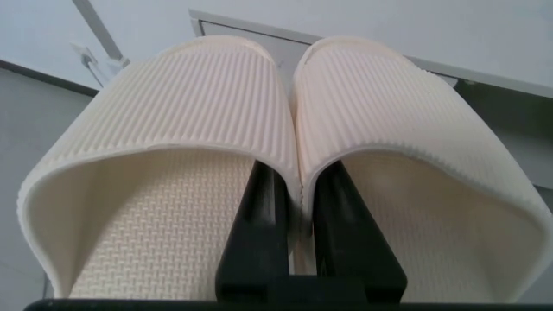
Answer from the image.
Please report the distance between the lens and the spot at pixel column 41, row 69. No need to be exact.
Looks like 136 cm.
What's the camera depth reading for the spot at pixel column 515, row 55? No need to be exact.
29 cm, roughly.
Can you tell how far the spot at pixel column 32, row 98 is from the camera? No need to be exact.
It's 142 cm away.
Between the spot at pixel column 121, row 279 and the spot at pixel column 519, row 16, which is at greater depth?
the spot at pixel column 519, row 16
Less than 7 cm between the lens and the spot at pixel column 229, row 75? True or false?
False
What's the range from the camera to the spot at pixel column 492, row 74? No need to be exact.
28 cm or so.
Compute the norm of the vector from the spot at pixel column 121, row 279 to the spot at pixel column 519, row 16. No need to be exact.
Around 44 cm.
How far do you reckon the spot at pixel column 515, row 55 is from the spot at pixel column 492, row 74? No need to be exact.
I get 4 cm.
